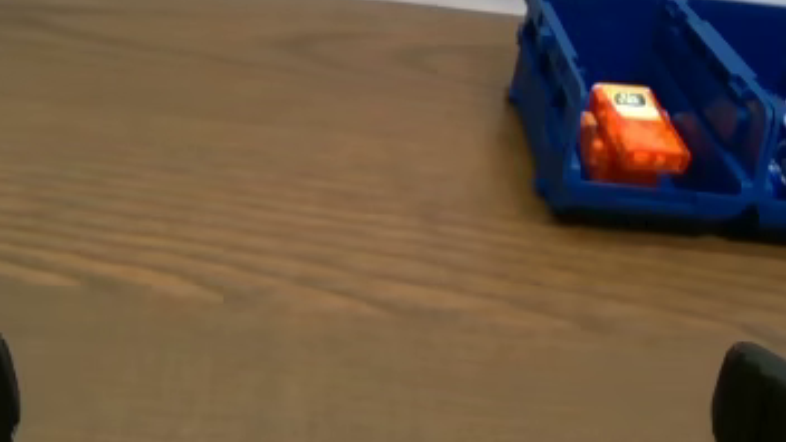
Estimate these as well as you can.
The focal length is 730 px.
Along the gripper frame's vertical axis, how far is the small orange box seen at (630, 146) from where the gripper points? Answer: 112 mm down
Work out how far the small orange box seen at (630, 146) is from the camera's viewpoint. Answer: about 385 mm
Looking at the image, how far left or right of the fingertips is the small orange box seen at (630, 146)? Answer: 132 mm to the right
